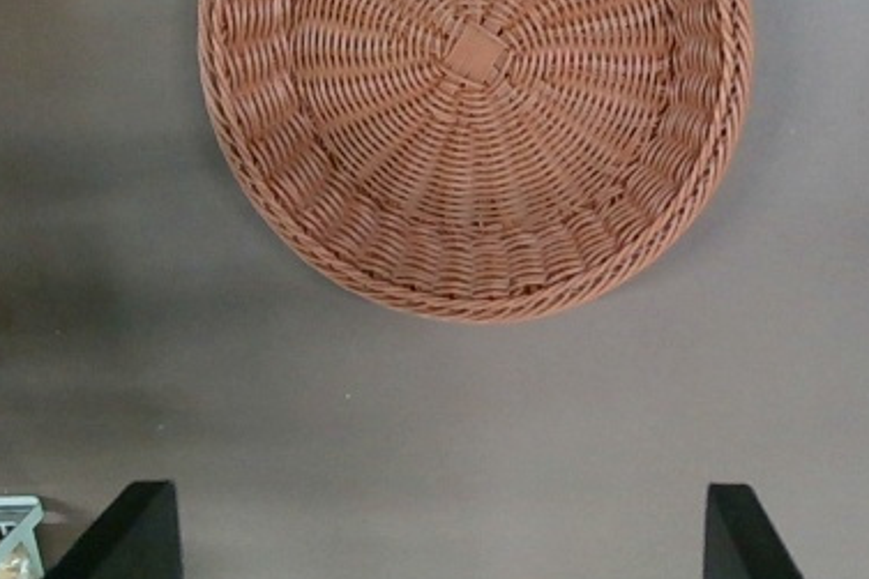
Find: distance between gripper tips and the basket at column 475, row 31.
From the fingertips, the distance to the basket at column 475, row 31 comes to 37.0 centimetres.

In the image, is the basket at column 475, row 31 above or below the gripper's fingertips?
The basket at column 475, row 31 appears above the gripper's fingertips in the image.

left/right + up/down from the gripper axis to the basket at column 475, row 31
The alignment correction needed for the basket at column 475, row 31 in gripper coordinates is 0.8 centimetres left and 9.5 centimetres up.

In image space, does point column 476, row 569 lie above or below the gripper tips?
Point column 476, row 569 appears below the gripper tips in the picture.

